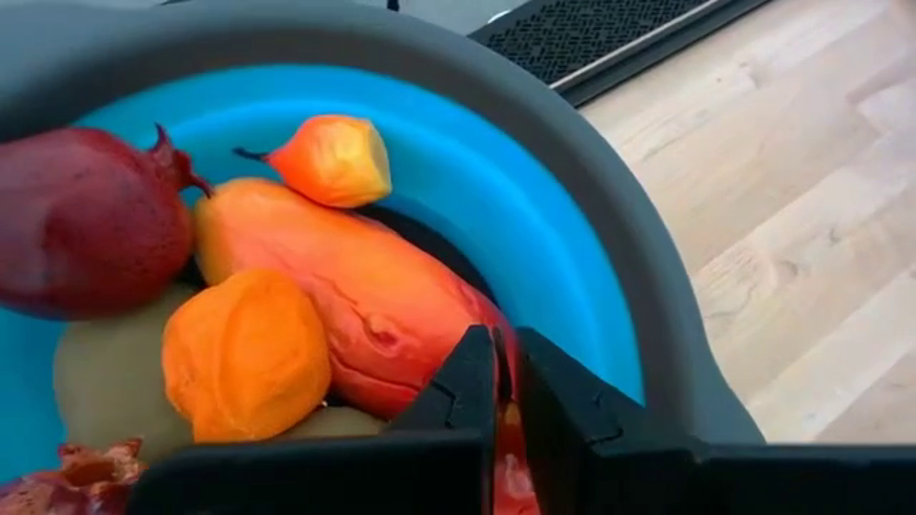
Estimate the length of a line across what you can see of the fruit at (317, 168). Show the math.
Physical size ≈ 2.5 cm
Endpoints: (300, 127), (333, 206)
Apparent size = √((333 - 300)² + (206 - 127)²) = 86 px
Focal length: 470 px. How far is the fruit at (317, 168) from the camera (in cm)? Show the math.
Distance from the camera = focal length · physical size / apparent size = 470 · 2.5 / 86 = 13.7 cm
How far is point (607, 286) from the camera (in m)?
0.128
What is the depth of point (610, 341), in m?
0.128
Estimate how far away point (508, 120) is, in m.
0.131
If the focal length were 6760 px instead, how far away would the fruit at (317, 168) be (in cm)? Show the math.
Distance from the camera = focal length · physical size / apparent size = 6760 · 2.5 / 86 = 196.5 cm
